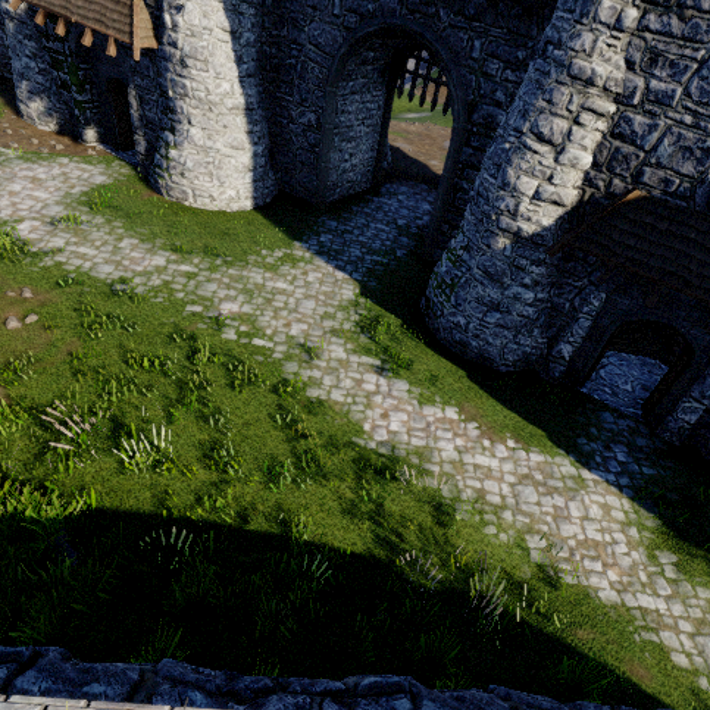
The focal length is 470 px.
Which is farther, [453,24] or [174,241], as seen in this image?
[174,241]

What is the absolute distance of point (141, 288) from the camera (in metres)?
13.2

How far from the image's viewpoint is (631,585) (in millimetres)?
8307

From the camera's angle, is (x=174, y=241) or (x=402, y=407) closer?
(x=402, y=407)

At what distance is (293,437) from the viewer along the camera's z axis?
10049 millimetres

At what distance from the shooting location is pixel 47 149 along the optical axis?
1906cm

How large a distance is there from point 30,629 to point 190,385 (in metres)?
5.26

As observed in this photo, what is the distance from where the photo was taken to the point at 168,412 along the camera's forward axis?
10.2 meters

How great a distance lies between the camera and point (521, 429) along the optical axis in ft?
36.2

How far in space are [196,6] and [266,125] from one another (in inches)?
167

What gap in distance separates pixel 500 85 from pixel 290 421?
11047mm

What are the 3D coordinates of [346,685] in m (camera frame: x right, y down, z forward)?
(-0.05, 2.67, 3.80)

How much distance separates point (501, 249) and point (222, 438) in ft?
25.3

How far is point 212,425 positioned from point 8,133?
56.5 ft

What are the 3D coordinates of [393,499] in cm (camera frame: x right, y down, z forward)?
(79, 284, 919)

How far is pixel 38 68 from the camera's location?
19.4 m

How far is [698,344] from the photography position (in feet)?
33.6

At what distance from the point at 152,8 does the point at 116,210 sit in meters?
6.15

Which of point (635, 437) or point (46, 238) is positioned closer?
point (635, 437)

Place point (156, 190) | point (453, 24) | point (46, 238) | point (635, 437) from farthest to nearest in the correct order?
point (156, 190)
point (46, 238)
point (453, 24)
point (635, 437)

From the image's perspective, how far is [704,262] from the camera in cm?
897

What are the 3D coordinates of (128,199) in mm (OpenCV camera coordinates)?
(-7620, -5313, 17016)

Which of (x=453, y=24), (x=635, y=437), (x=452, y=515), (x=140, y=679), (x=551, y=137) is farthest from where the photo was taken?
(x=453, y=24)
